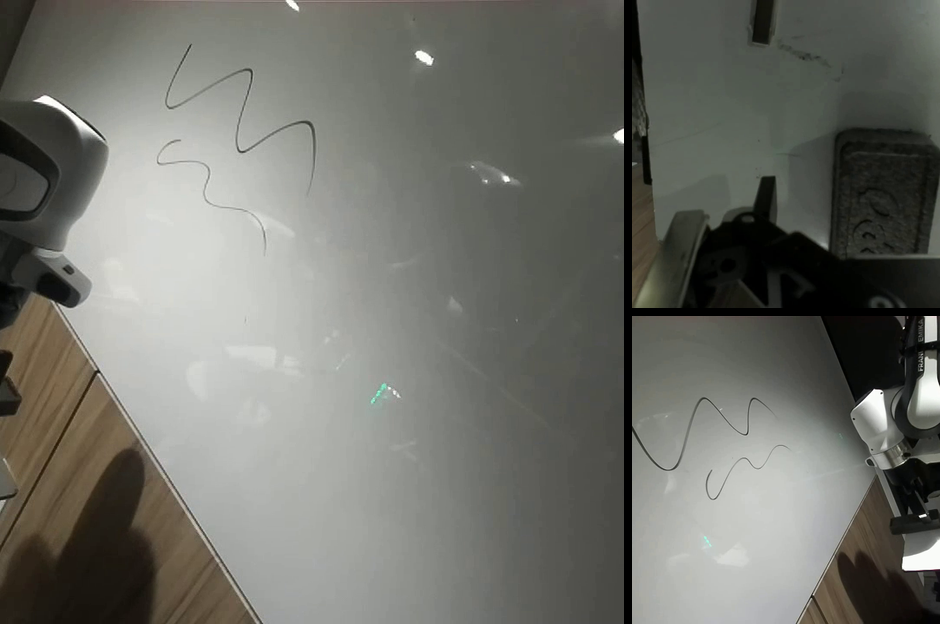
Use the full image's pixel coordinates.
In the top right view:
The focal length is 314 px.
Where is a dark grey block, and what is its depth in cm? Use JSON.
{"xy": [886, 192], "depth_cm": 17.0}
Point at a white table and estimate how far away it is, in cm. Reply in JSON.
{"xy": [704, 94], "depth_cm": 18.2}
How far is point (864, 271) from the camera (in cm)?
8.3
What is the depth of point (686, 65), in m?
0.179
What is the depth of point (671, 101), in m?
0.185
